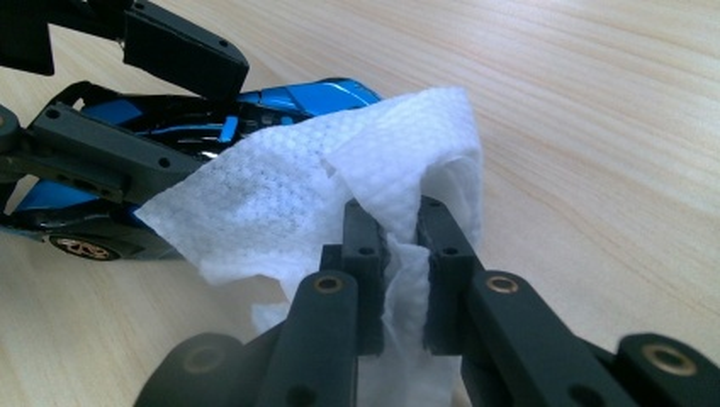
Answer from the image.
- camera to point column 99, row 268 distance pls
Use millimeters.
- Estimated at 141 millimeters.
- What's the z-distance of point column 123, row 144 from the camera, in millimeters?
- The depth is 93 millimeters.
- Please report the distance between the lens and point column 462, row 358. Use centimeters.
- Maybe 7 centimeters.
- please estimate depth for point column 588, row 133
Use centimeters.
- About 14 centimeters.
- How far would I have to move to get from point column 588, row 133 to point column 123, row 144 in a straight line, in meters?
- Somewhere around 0.15 meters.
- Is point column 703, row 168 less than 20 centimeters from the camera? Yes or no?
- yes
